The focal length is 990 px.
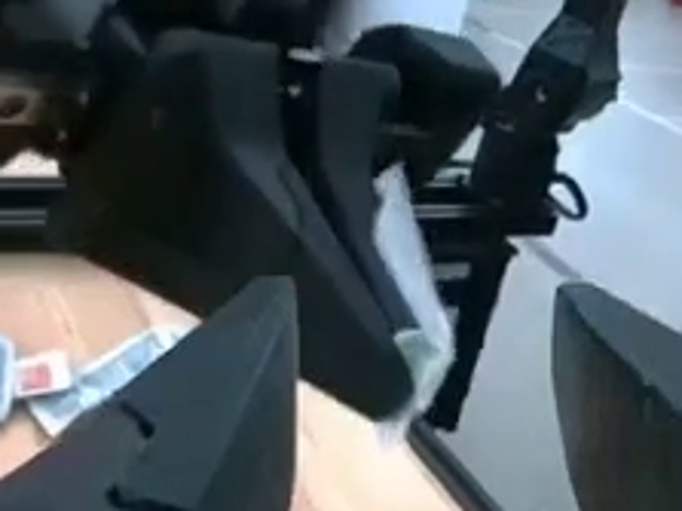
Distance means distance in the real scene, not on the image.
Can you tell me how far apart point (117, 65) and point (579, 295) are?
0.390 feet

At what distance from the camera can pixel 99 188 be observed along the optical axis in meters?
0.199

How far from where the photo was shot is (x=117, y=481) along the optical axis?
0.065 meters

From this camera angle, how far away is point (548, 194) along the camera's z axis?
2.681 ft

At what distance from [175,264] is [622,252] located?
287.6 centimetres

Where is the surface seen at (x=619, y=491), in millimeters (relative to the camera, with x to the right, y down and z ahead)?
(24, 20, 89)

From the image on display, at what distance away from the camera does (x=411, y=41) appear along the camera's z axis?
258 millimetres

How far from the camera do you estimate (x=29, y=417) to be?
48.0cm

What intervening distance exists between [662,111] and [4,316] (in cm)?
427.5

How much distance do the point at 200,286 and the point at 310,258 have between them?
1.08 inches

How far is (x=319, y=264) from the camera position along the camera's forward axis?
0.625 ft

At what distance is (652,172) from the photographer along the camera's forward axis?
145.22 inches

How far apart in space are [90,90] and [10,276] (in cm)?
42.2

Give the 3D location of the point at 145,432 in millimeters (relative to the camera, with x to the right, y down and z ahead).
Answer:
(-14, 12, 72)

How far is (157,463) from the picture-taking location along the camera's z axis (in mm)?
67

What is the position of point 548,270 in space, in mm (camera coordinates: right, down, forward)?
(581, 37, 2785)

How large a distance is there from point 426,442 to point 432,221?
260 mm

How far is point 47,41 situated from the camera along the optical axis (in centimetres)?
19.6
